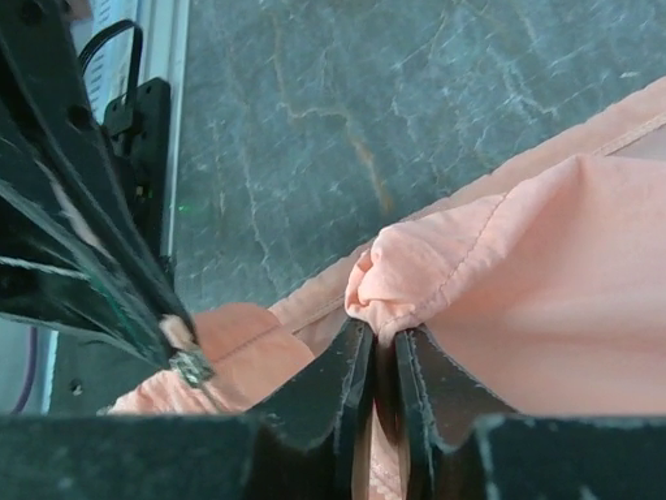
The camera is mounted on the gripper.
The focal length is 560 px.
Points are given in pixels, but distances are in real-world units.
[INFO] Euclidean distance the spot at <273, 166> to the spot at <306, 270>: 7.8 cm
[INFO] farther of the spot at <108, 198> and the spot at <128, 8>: the spot at <128, 8>
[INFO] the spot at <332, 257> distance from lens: 31.3 cm
